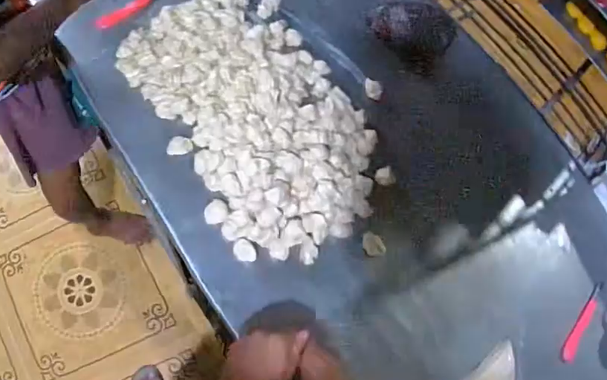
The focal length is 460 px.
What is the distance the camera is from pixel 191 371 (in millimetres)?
1334

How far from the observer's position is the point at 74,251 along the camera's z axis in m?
1.392

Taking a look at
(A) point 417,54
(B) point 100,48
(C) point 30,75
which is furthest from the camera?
(A) point 417,54

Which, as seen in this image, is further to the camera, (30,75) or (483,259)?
(483,259)

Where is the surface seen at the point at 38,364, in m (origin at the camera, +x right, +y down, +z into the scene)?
(-0.801, 0.576, 1.194)

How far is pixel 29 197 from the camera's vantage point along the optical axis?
143.2 centimetres

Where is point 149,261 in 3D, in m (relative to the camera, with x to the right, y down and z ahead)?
(-0.503, 0.242, 1.436)

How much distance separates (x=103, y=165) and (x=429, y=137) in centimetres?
112.0

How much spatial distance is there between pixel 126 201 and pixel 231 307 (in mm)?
959

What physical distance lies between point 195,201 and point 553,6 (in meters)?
0.891

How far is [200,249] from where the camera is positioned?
2.325 ft

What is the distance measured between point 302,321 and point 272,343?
0.083m

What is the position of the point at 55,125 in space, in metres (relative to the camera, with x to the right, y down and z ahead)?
(-0.510, -0.135, 0.843)

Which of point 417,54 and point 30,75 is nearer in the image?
point 30,75

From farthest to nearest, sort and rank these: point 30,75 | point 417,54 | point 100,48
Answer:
point 417,54
point 100,48
point 30,75

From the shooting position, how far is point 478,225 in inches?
31.73

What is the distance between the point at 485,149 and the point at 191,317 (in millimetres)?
1009

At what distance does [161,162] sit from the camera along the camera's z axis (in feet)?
2.403

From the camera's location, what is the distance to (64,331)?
1.267m

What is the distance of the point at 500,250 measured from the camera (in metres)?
0.805

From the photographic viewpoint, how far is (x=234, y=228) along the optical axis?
2.328ft

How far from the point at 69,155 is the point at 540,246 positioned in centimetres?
103.8
